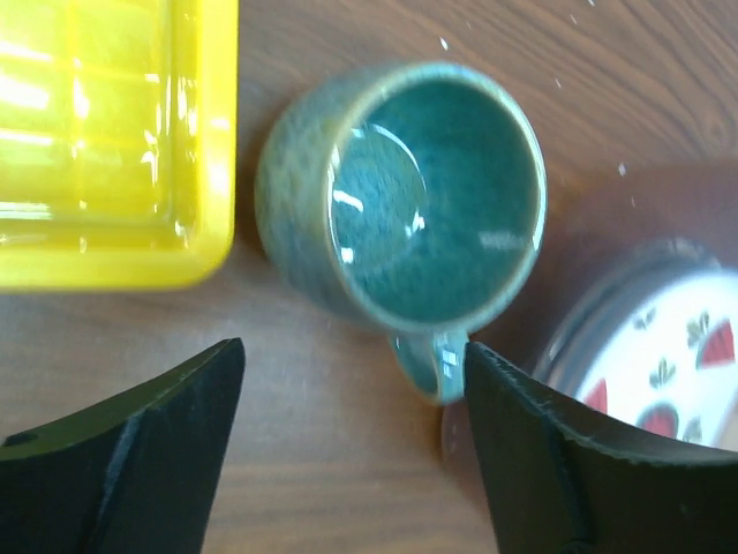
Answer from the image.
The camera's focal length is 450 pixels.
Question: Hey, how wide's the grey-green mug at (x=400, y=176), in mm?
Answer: 107 millimetres

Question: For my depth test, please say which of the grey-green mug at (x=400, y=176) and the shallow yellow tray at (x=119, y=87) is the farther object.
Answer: the grey-green mug

